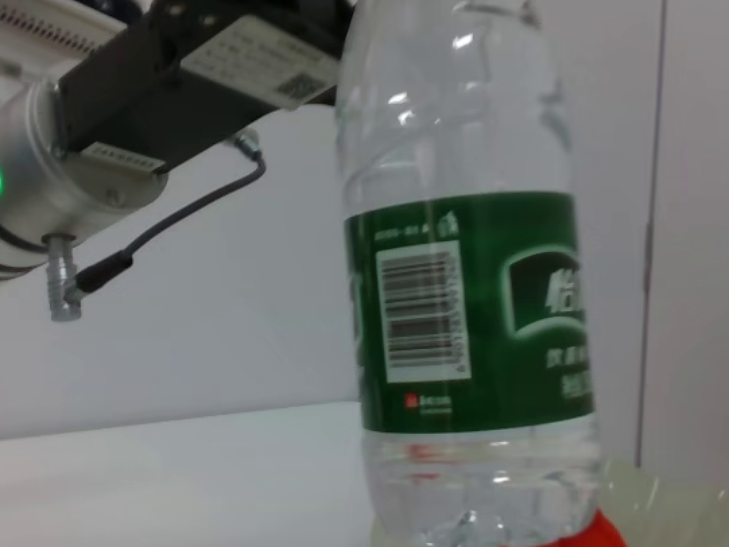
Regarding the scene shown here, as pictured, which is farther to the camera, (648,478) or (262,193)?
(262,193)

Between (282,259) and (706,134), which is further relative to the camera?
(282,259)

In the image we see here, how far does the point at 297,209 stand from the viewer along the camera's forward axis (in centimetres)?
86.7

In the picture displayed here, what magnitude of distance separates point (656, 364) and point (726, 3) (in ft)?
0.776

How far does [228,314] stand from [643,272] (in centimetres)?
43.4

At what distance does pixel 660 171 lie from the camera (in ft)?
1.833

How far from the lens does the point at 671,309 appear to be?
55.4cm

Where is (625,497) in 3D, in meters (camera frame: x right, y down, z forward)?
(0.165, 0.142, 0.521)

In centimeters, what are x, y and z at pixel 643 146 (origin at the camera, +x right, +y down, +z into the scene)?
(19.2, -8.8, 57.1)

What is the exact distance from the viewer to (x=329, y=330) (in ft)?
2.957

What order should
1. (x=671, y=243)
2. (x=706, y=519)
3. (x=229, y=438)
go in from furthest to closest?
1. (x=229, y=438)
2. (x=671, y=243)
3. (x=706, y=519)

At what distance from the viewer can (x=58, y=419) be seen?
77.9 cm

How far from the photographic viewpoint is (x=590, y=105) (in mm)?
613

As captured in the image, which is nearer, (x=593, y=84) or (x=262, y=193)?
(x=593, y=84)

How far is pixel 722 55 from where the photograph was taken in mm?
517

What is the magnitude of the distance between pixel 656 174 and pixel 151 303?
19.20 inches

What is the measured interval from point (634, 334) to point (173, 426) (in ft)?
1.490

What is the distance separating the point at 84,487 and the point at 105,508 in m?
0.054

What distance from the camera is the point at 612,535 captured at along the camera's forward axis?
411mm

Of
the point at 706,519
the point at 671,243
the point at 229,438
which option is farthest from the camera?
the point at 229,438

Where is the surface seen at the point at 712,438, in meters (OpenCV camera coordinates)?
(0.223, 0.106, 0.531)

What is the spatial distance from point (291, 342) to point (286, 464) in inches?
8.07

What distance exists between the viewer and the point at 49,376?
0.771 metres
